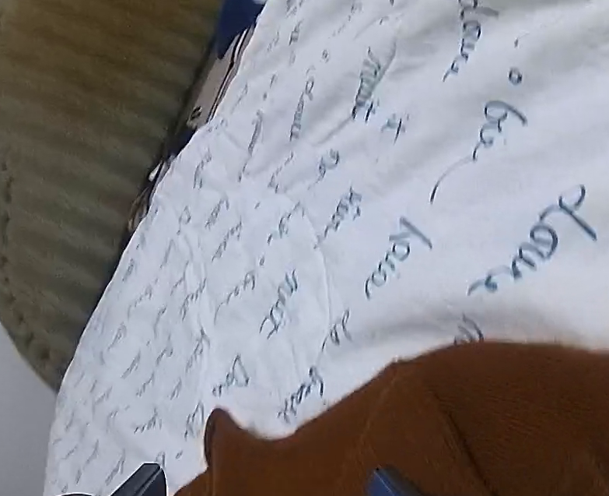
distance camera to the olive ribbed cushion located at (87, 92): 1279 mm.
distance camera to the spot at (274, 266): 349 mm.
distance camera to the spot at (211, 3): 1424 mm.
